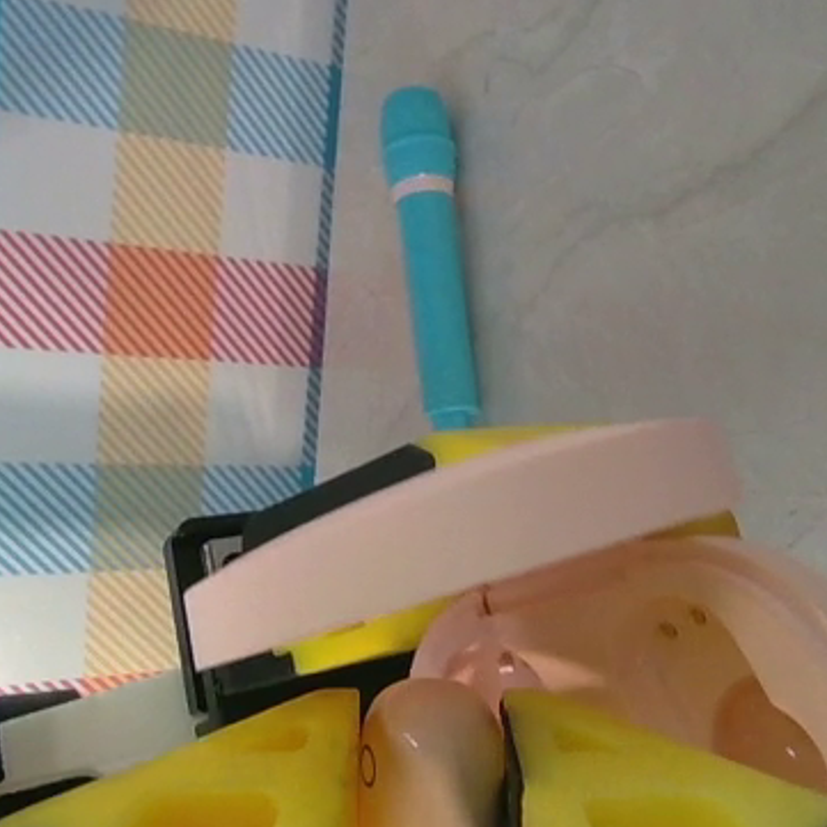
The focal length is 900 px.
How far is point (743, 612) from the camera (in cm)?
8.5
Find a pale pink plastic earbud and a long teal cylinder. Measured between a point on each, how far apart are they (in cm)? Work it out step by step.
Pale pink plastic earbud: at (431, 766), depth ≈ 8.4 cm
Long teal cylinder: at (415, 117), depth ≈ 53.3 cm
Offset in the image plane ≈ 20.0 cm
Depth offset = 53.3 − 8.4 = 44.9 cm
Straight-line distance = √(offset in the image plane² + depth offset²) = √(20.0² + 44.9²) = 49.2 cm
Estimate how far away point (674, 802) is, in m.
0.069
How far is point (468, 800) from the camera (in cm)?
8.4
